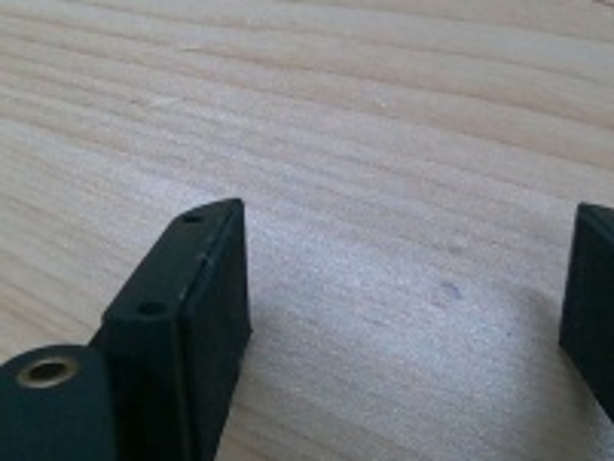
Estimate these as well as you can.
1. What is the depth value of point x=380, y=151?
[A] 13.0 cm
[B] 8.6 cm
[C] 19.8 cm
A
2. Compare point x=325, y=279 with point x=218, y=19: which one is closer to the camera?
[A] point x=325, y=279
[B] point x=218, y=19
A
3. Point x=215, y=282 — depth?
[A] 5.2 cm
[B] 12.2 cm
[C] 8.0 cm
C
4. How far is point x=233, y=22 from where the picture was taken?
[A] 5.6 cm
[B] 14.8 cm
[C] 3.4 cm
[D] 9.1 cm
B
